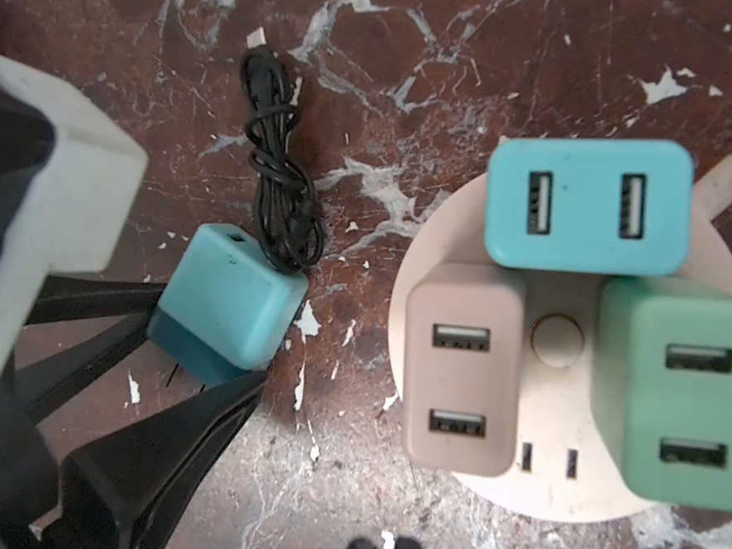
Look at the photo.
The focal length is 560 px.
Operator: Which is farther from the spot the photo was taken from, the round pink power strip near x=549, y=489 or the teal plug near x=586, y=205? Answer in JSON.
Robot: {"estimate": "round pink power strip"}
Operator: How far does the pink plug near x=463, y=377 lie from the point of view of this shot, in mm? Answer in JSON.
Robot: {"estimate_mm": 123}
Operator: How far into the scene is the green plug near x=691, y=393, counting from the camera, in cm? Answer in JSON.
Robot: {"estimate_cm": 11.3}
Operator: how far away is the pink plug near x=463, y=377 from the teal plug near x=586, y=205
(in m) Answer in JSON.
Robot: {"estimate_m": 0.043}
